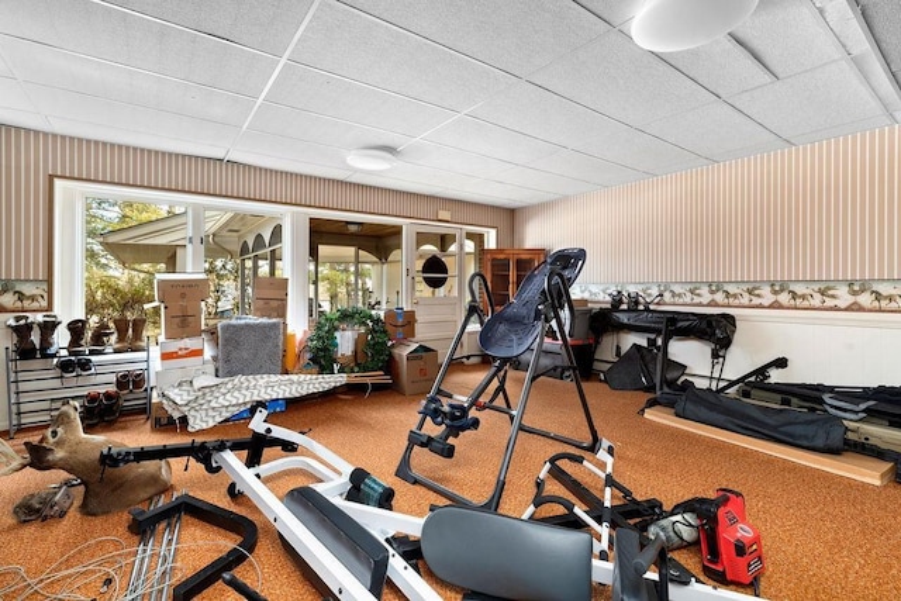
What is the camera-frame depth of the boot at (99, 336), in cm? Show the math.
Opposite edges: (101, 319), (101, 353)
True size parallel to the image plane ≈ 30.1 cm
Size in pixels = 353 − 319 = 34 px
Focal length ≈ 400 px
Depth = focal length × true size ÷ size in pixels = 400 × 30.1 ÷ 34 = 354.1 cm
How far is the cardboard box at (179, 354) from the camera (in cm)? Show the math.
Opposite edges: (159, 355), (204, 350)
True size parallel to the image plane ≈ 39.1 cm
Size in pixels = √((204 − 159)² + (355 − 350)²) = 45 px
Depth = focal length × true size ÷ size in pixels = 400 × 39.1 ÷ 45 = 347.6 cm
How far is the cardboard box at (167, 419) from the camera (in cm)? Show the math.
Opposite edges: (149, 419), (187, 419)
True size parallel to the image plane ≈ 30.2 cm
Size in pixels = 187 − 149 = 38 px
Depth = focal length × true size ÷ size in pixels = 400 × 30.2 ÷ 38 = 317.9 cm
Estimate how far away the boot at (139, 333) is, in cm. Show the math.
Opposite edges: (139, 317), (137, 351)
True size parallel to the image plane ≈ 32.0 cm
Size in pixels = √((139 − 137)² + (351 − 317)²) = 34 px
Depth = focal length × true size ÷ size in pixels = 400 × 32.0 ÷ 34 = 376.5 cm
